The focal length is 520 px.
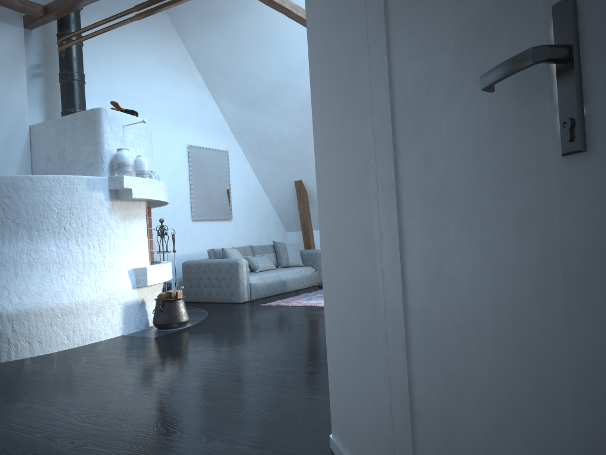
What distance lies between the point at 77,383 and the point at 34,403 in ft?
1.34

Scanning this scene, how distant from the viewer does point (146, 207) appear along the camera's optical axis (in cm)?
579

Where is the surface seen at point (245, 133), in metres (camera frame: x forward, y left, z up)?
(9.18, 1.01, 1.64)

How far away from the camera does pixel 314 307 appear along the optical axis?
6331mm

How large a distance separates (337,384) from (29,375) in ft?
9.06

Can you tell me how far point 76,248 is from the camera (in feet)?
16.3

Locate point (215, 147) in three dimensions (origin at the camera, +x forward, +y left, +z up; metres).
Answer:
(8.86, 1.48, 1.35)

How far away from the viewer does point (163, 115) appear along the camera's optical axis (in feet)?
25.9

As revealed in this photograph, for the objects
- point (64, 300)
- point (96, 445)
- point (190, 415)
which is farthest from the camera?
point (64, 300)

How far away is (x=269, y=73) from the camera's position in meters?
8.15

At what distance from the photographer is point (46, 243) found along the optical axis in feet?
15.8

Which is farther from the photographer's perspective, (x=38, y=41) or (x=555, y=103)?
(x=38, y=41)

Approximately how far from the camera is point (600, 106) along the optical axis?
0.68m

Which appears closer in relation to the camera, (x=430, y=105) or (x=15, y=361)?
(x=430, y=105)

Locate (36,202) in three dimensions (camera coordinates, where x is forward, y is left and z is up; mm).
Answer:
(4821, 2444, 231)

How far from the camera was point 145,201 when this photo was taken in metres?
5.80

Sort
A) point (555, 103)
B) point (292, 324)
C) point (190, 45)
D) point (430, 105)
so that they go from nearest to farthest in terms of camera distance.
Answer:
point (555, 103)
point (430, 105)
point (292, 324)
point (190, 45)

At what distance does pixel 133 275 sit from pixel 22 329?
1287 mm

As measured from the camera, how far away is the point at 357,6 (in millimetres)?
1600

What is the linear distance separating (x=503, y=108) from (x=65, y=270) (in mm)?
4715

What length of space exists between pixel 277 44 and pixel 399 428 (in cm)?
713

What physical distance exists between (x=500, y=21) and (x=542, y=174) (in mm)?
283

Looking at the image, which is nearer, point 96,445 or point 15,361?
point 96,445
